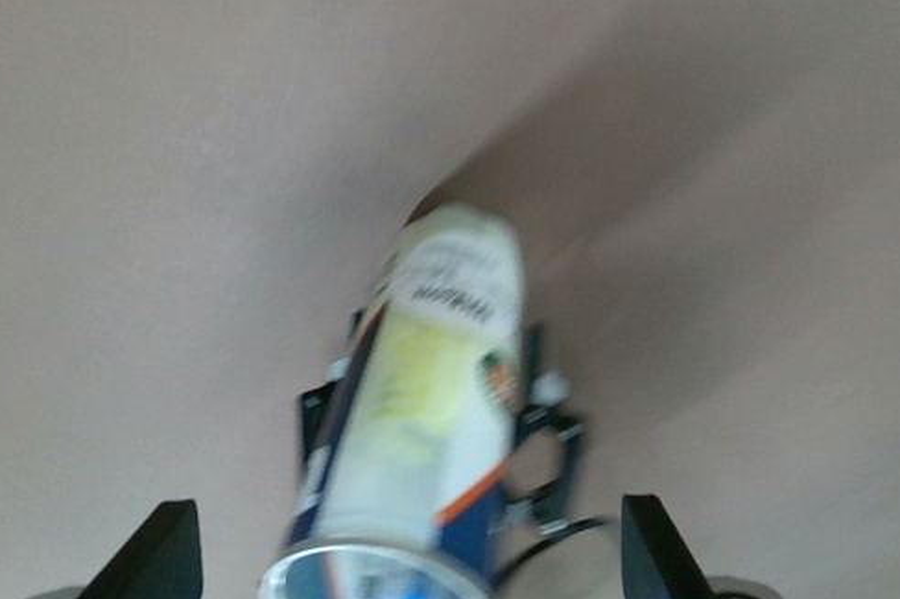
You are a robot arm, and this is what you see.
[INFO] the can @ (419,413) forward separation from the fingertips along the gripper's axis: 9.1 cm.
